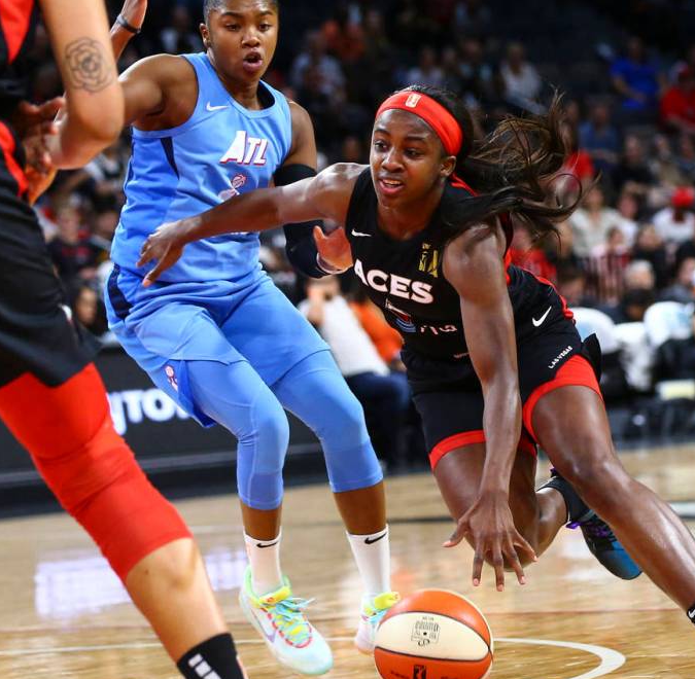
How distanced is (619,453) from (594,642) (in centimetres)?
774

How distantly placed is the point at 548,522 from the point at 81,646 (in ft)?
6.03

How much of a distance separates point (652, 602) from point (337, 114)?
10647 mm

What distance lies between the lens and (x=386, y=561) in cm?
503

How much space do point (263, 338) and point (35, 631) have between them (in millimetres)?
1792

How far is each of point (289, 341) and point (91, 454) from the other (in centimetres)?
212

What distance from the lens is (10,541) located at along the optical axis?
942 cm

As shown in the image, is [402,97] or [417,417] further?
[417,417]

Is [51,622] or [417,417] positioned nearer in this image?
[51,622]

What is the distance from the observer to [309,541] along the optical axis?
8328mm

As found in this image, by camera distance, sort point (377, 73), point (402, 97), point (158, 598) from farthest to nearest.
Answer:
1. point (377, 73)
2. point (402, 97)
3. point (158, 598)

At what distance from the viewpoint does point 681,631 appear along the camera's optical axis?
4.90 metres

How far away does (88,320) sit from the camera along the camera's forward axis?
11.0 meters

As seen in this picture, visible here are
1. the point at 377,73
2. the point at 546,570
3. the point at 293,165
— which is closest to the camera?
the point at 293,165

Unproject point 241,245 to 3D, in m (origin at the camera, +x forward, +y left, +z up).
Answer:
(5.12, 0.36, 0.32)

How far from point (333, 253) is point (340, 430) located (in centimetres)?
58

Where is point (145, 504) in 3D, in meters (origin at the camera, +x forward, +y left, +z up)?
(2.94, 0.40, -0.33)

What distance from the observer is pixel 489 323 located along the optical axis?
4054 mm

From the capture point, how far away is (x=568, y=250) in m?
14.1

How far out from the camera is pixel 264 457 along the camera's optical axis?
483cm

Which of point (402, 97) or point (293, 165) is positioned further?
point (293, 165)

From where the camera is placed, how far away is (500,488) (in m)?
3.80

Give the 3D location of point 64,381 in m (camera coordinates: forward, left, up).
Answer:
(2.86, 0.54, -0.08)
